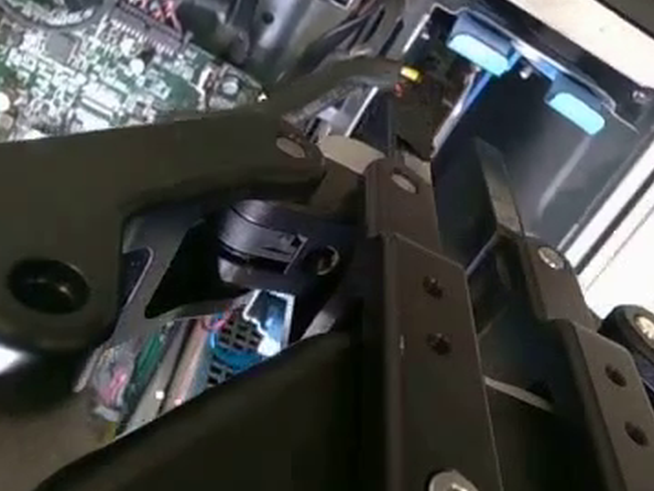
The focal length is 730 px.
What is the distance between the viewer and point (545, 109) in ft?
0.864

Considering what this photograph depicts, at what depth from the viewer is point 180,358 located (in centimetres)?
33.5

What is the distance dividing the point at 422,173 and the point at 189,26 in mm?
226

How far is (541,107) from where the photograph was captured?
0.266 m

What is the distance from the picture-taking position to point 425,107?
0.148m

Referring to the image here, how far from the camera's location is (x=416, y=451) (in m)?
0.068

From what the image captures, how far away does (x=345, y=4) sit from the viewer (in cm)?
23.9

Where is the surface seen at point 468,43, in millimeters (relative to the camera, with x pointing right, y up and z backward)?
(36, 52, -178)

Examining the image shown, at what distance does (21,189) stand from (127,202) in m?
0.011

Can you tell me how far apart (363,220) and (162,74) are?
0.248 meters

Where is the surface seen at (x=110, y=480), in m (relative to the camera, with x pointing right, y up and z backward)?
(-0.017, -0.019, -0.063)

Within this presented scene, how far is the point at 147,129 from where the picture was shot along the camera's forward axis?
0.320 feet

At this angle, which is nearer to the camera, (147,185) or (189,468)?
(189,468)

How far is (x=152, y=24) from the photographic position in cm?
31.6

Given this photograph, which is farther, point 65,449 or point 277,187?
point 277,187

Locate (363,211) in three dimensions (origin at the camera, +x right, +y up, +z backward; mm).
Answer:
(6, 5, -110)

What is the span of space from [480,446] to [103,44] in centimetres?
29.9

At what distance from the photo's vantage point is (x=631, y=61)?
0.556ft

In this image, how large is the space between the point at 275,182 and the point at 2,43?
0.893 feet

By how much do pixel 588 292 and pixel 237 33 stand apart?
236mm

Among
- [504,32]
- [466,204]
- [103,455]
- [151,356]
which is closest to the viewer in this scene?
[103,455]

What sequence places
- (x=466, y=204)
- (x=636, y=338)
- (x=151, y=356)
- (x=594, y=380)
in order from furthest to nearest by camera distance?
1. (x=151, y=356)
2. (x=466, y=204)
3. (x=636, y=338)
4. (x=594, y=380)

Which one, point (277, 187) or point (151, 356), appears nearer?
point (277, 187)
